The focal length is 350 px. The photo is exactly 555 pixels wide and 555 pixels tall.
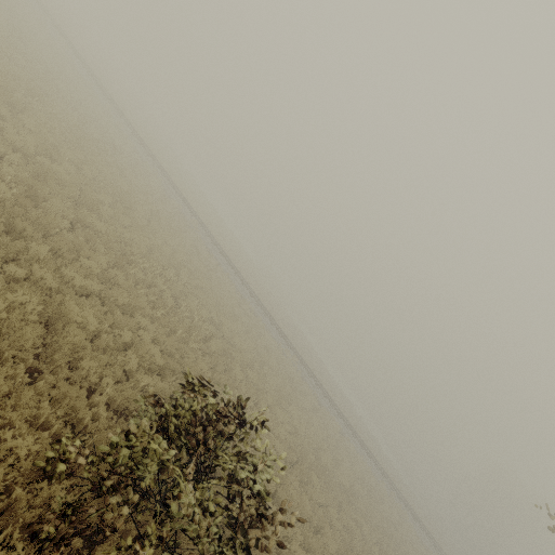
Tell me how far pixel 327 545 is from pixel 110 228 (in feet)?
45.4

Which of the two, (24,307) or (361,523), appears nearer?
(24,307)

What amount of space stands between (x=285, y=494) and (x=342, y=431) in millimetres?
19395

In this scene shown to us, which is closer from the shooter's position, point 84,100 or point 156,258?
point 156,258

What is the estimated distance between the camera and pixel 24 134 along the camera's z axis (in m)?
10.8

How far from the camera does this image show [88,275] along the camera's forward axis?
938cm

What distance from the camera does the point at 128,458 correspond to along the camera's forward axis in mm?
4545

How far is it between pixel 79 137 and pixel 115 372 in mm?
13083

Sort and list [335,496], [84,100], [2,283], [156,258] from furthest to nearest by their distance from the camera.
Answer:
1. [84,100]
2. [335,496]
3. [156,258]
4. [2,283]

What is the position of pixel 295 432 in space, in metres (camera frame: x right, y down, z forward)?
(0.83, 7.70, 17.87)

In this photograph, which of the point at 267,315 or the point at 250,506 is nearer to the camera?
the point at 250,506

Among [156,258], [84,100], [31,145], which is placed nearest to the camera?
[31,145]

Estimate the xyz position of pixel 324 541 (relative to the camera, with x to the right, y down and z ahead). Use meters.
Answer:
(1.55, 9.15, 12.68)

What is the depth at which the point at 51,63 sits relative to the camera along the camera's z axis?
20.3 m

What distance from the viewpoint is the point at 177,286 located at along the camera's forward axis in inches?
575

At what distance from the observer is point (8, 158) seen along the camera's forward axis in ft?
31.7

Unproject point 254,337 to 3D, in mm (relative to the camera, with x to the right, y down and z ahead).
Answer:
(-1599, 3838, 22909)

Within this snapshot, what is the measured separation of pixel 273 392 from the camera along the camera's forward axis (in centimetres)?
1832
